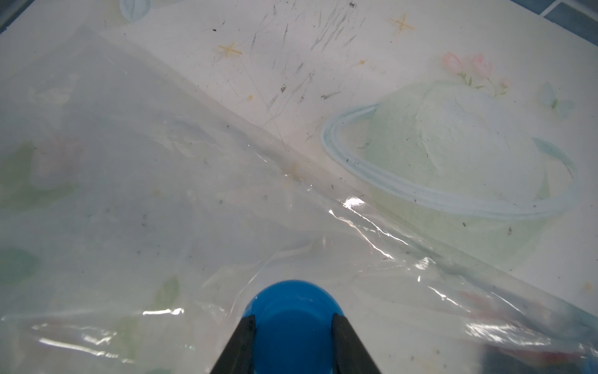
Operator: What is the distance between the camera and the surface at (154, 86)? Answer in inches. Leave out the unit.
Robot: 7.5
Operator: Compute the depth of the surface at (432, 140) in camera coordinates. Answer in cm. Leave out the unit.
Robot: 21.3
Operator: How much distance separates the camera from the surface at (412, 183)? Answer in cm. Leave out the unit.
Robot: 19.9
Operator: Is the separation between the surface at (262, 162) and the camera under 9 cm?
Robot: no
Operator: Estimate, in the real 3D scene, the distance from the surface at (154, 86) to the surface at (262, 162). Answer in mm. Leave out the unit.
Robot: 119
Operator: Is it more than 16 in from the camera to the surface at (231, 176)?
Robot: no
